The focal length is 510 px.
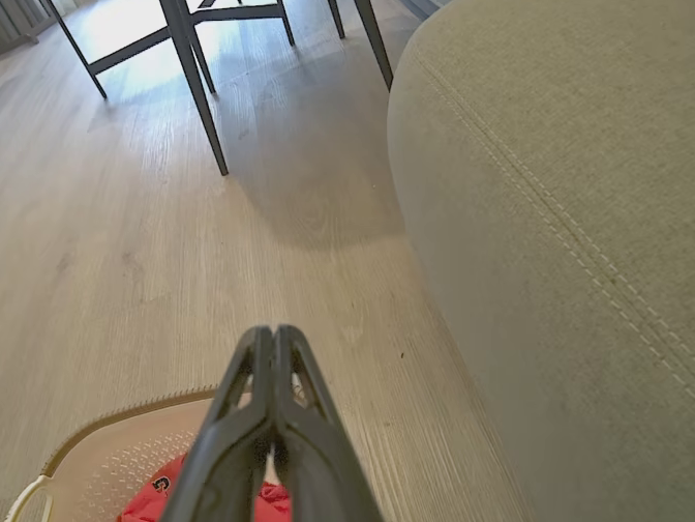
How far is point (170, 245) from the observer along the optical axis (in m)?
0.953

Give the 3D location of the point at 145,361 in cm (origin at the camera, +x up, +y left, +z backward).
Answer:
(-15.6, 31.1, -75.3)

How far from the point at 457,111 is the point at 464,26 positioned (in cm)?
9.6

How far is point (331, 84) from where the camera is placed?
1.226 meters

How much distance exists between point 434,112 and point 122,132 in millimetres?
1273

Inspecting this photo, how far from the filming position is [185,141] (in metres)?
1.253

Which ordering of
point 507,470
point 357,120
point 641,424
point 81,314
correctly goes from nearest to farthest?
point 641,424 → point 507,470 → point 81,314 → point 357,120

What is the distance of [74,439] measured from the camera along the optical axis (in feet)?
1.565

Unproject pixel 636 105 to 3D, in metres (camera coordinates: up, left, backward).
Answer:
(0.082, -0.150, -0.290)

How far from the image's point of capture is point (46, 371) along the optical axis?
31.50 inches

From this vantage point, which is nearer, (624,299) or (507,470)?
(624,299)

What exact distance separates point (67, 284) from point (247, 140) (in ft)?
1.661

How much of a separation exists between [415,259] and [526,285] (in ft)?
1.457

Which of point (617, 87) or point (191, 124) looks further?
point (191, 124)

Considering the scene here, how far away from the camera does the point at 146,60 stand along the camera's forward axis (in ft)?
5.998

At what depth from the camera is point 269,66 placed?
4.662 ft

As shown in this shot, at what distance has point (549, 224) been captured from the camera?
0.972 ft

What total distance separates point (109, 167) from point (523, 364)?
125.3 centimetres

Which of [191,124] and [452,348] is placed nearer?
[452,348]

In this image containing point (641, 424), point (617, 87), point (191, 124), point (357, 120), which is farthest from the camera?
point (191, 124)

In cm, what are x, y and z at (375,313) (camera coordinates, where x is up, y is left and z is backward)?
(-7.0, -3.7, -70.2)

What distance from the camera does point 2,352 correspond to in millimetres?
864

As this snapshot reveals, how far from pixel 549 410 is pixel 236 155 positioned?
0.948 meters
